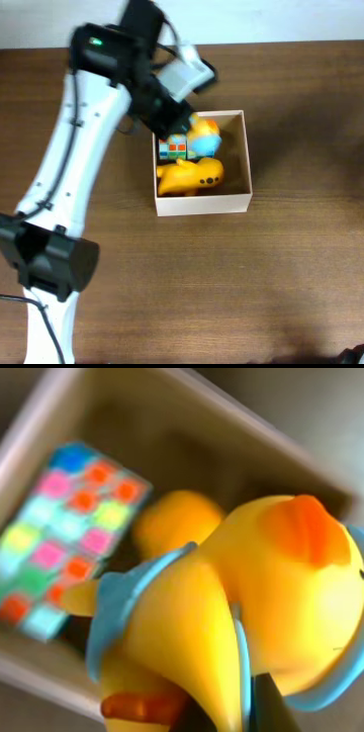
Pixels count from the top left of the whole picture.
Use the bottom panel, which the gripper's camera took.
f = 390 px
The block at (56, 539) is approximately 5.9cm in width.
The estimate for the length of the block at (56, 539) is 12.1cm.
Looking through the camera, the block at (56, 539) is about 24.3cm away.
